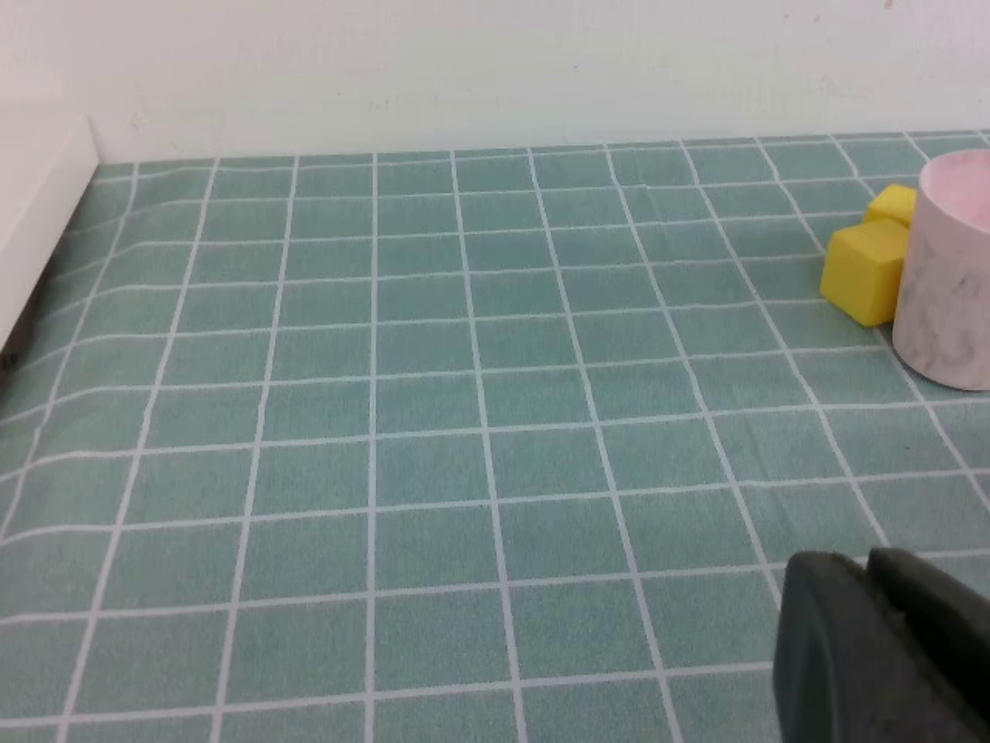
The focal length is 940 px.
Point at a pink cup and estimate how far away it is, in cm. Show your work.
Location: (956, 271)
Edges: (941, 155), (941, 383)
Span in the image = 383 − 155 = 228 px
Physical span ≈ 10.0 cm
Distance = focal length × physical span / span in the image = 940 × 10.0 / 228 = 41.2 cm
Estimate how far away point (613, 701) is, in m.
0.310
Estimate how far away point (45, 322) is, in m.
0.471
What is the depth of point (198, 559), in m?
0.355
